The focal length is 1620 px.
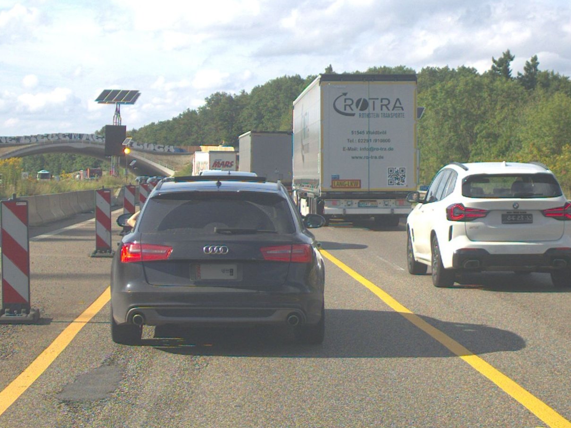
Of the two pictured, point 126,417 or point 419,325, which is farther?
point 419,325

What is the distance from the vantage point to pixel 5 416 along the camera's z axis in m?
9.95

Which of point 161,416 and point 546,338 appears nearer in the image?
point 161,416

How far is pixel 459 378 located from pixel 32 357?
11.8 feet

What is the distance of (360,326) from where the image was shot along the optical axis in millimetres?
16235

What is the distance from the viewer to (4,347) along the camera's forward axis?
45.4 feet

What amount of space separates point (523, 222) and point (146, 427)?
450 inches

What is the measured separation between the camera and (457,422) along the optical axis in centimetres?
995

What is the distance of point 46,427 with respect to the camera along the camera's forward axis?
9.53 m

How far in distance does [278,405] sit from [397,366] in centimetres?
245

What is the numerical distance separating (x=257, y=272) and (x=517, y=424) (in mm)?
3567

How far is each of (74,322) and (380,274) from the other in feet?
29.5

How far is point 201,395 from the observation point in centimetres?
1105

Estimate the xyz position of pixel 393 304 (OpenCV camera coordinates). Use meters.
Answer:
(1.25, 1.05, 18.86)

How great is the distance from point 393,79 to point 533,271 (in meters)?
21.6

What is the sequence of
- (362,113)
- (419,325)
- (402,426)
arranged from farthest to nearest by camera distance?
(362,113) → (419,325) → (402,426)

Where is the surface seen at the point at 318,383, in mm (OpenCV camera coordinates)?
(241, 1218, 11711)

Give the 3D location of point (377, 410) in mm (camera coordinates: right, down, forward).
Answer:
(588, 1248, 10360)

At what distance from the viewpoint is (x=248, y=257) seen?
13065 millimetres

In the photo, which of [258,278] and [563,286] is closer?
[258,278]

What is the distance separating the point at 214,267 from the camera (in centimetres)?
1302

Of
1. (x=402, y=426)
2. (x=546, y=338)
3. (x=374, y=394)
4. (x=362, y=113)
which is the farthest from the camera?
(x=362, y=113)

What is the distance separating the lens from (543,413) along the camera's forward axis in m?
10.4
